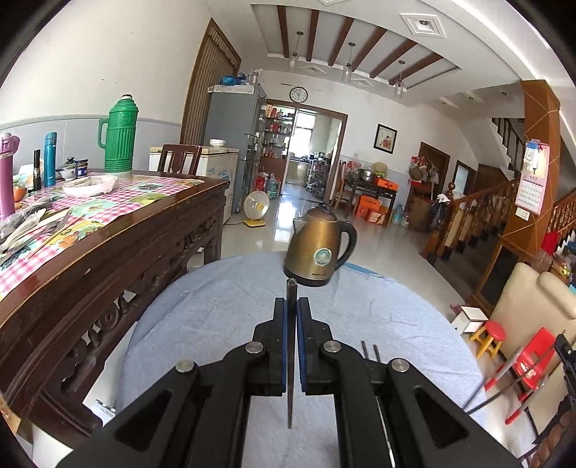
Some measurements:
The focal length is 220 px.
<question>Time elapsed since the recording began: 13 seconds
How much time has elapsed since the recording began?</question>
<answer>The time elapsed since the recording began is 13 seconds.</answer>
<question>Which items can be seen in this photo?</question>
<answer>The photo shows a kettle, a green flask, a patterned tablecloth, a wall clock, a staircase, a red chair and a black gripper.</answer>
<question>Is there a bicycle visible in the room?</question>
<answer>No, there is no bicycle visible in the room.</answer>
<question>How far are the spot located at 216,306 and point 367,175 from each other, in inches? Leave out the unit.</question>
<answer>153.3</answer>
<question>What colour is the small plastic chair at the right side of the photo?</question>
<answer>The small plastic chair is red.</answer>
